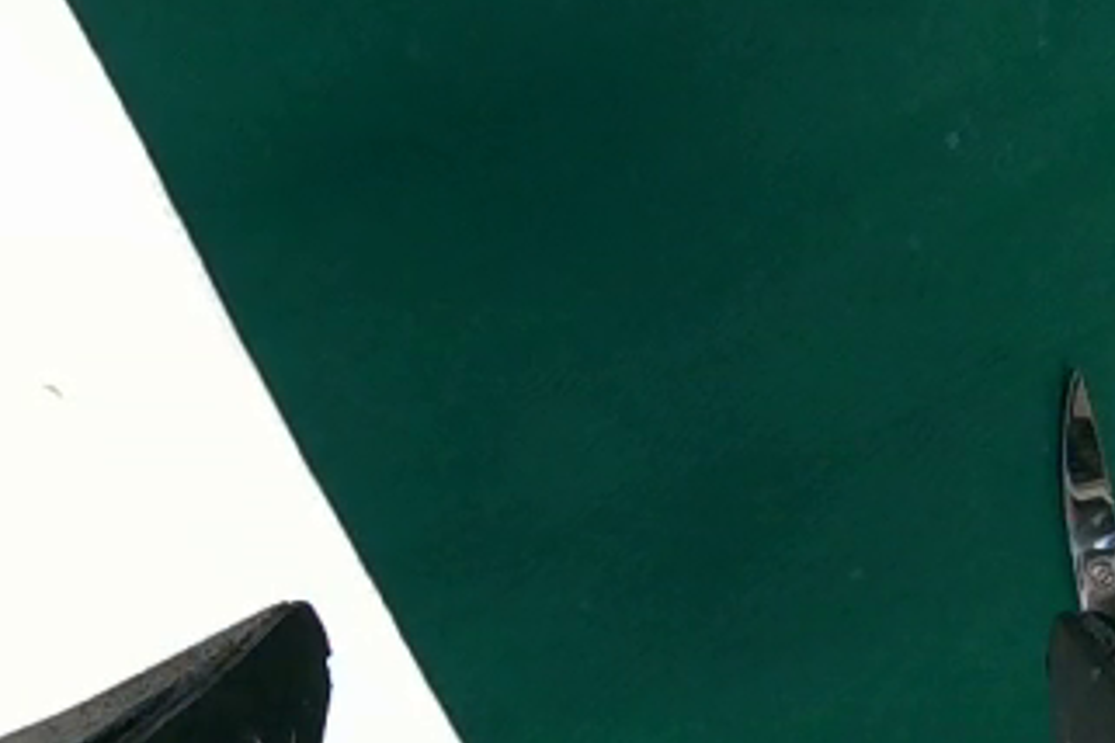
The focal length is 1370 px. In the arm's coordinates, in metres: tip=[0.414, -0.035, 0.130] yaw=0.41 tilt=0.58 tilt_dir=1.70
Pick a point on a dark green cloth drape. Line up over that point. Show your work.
Dark green cloth drape: at (679, 64)
Spot straight below the gripper: (613, 379)
Error right in the picture ≈ 0.012 m
Error up in the picture ≈ 0.056 m
Picture right, in the arm's axes = (cos(yaw), sin(yaw)) = (cos(0.41), sin(0.41)) = (0.917, 0.399)
Picture up, in the arm's axes = (-sin(yaw), cos(yaw)) = (-0.399, 0.917)
Move = error right × picture right + error up × picture up = 0.012 × (0.917, 0.399) + 0.056 × (-0.399, 0.917) = (-0.011, 0.056) m
Target = tip + move = (0.414, -0.035) + (-0.011, 0.056) = (0.403, 0.021) m
Distance to move = √((-0.011)² + 0.056²) = 0.057 m
Lined up before moving (within 0.02 m)? 0.057 ≥ 0.02, so no
